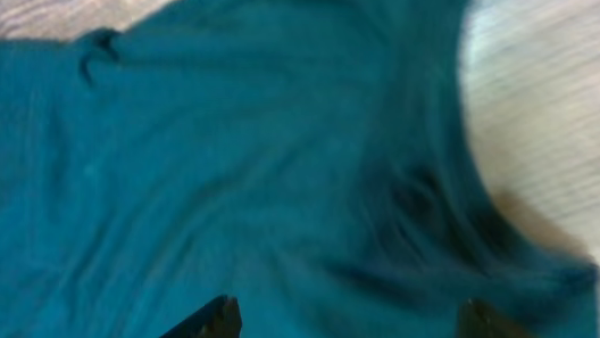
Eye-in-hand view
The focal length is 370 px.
**Which way, and how far, should the hand shift sideways to be centered on the cloth at pixel x=227, y=154?
(1) right by 6.3 centimetres
(2) left by 6.3 centimetres**
(2) left by 6.3 centimetres

**Up or down from the gripper's aim in the wrist cam: how far to the cloth at pixel x=227, y=154? [cm]**
Up by 0.3 centimetres

**How far forward of the tool tip is the cloth at pixel x=227, y=154, along the tool axis?
(1) 18.5 centimetres
(2) 30.8 centimetres
(3) 11.1 centimetres
(4) 51.2 centimetres**
(3) 11.1 centimetres

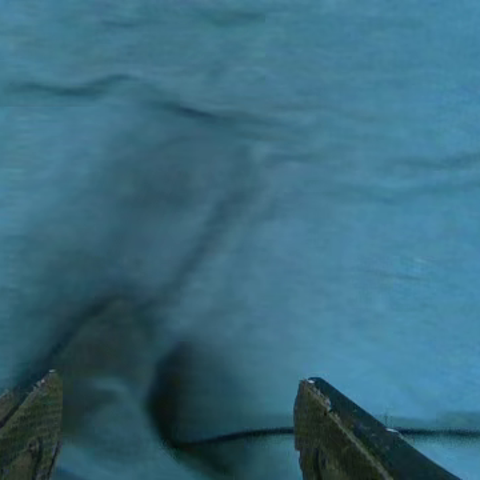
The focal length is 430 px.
**Which way, and how far, should the hand shift sideways to be centered on the cloth at pixel x=296, y=174?
(1) left by 5.0 centimetres
(2) right by 5.0 centimetres**
(2) right by 5.0 centimetres

**Up or down from the gripper's aim in the wrist cam: how far to the cloth at pixel x=296, y=174? [cm]**
Up by 1.6 centimetres

**How far forward of the tool tip is the cloth at pixel x=296, y=174, along the tool axis?
(1) 11.0 centimetres
(2) 6.7 centimetres
(3) 4.1 centimetres**
(1) 11.0 centimetres

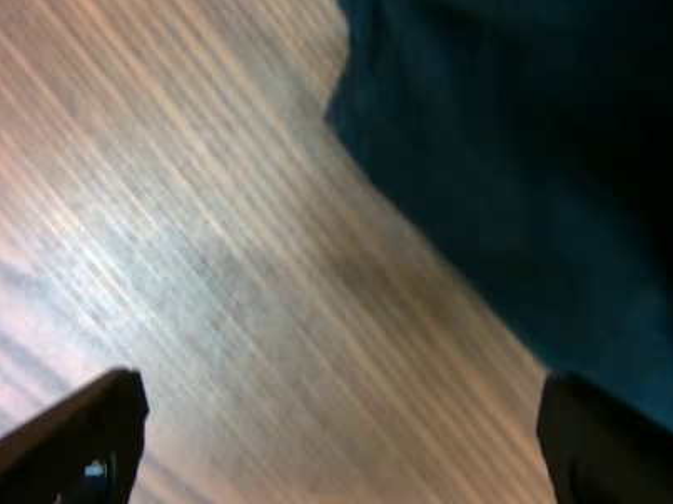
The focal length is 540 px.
**Which way, and how far, should the hand shift sideways to be centered on the cloth at pixel x=603, y=112?
(1) left by 6.2 centimetres
(2) right by 6.2 centimetres**
(2) right by 6.2 centimetres

**Up or down from the gripper's aim in the wrist cam: how far to the cloth at pixel x=603, y=112?
(1) up by 3.7 centimetres
(2) down by 3.7 centimetres**
(1) up by 3.7 centimetres

**How far forward of the tool tip is the cloth at pixel x=603, y=112, along the tool axis?
(1) 10.0 centimetres
(2) 1.6 centimetres
(3) 5.4 centimetres
(4) 2.9 centimetres**
(3) 5.4 centimetres

